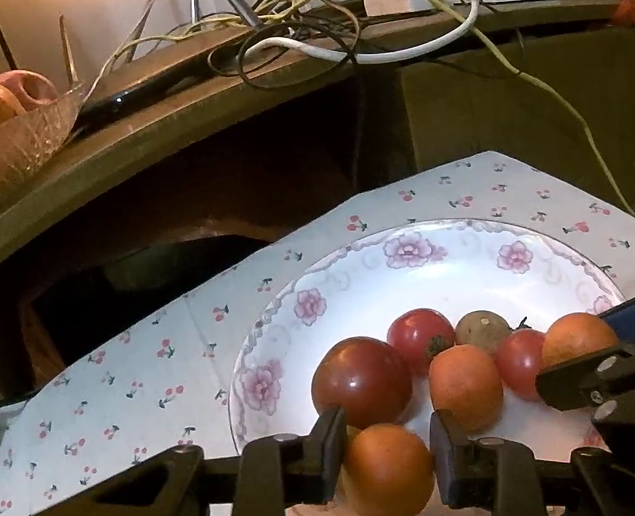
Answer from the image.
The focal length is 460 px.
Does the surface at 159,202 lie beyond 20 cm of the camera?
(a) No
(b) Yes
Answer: (b)
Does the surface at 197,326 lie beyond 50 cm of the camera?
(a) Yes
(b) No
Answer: (b)
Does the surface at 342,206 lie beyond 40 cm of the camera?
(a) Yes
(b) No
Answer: (b)
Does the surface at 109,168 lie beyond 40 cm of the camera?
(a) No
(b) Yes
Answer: (a)
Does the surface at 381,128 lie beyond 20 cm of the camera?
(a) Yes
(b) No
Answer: (a)
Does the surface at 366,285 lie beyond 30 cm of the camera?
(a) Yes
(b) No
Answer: (b)
